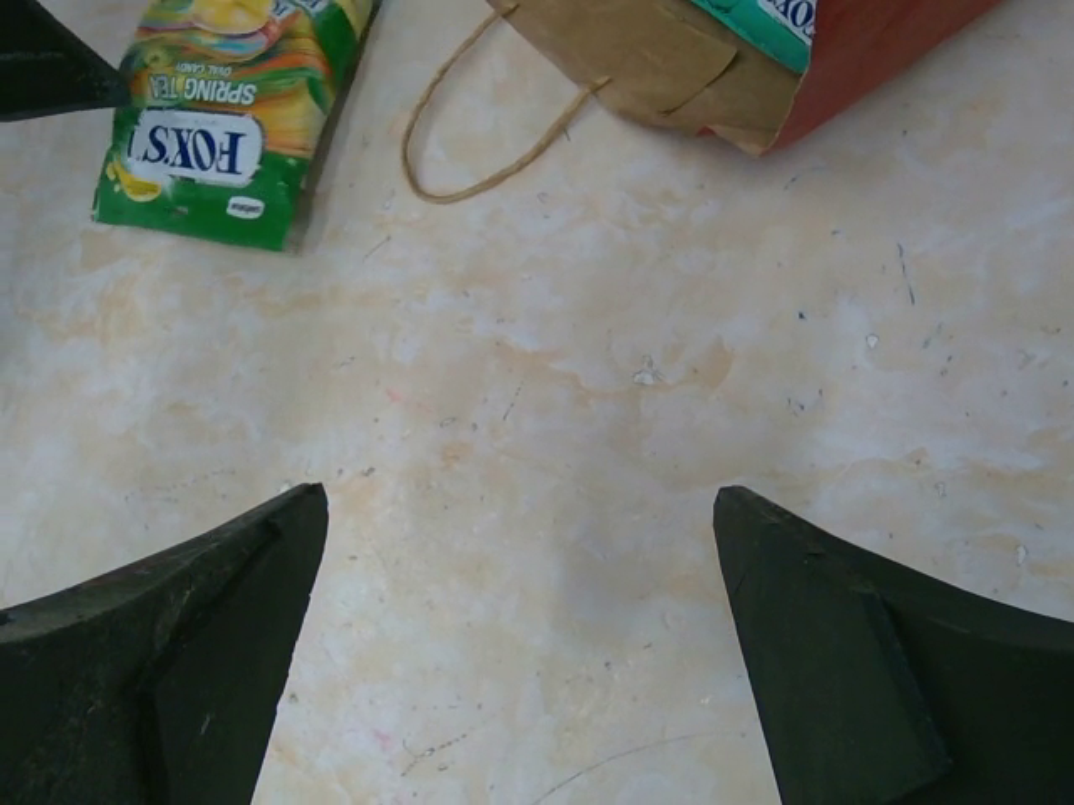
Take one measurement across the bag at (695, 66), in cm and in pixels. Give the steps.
True span ~ 23.0 cm
Edge pixels: (415, 109), (964, 26)
Span in pixels = sqrt((964 - 415)**2 + (109 - 26)**2) = 555 px
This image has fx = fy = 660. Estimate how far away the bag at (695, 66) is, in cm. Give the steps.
Distance from the camera = focal length * true span / span in pixels = 660 * 23.0 / 555 = 27.4 cm
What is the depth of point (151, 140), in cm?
34.0
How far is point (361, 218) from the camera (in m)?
0.32
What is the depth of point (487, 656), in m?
0.26
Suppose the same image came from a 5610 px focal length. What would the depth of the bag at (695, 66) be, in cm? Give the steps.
Distance from the camera = focal length * true span / span in pixels = 5610 * 23.0 / 555 = 232.5 cm
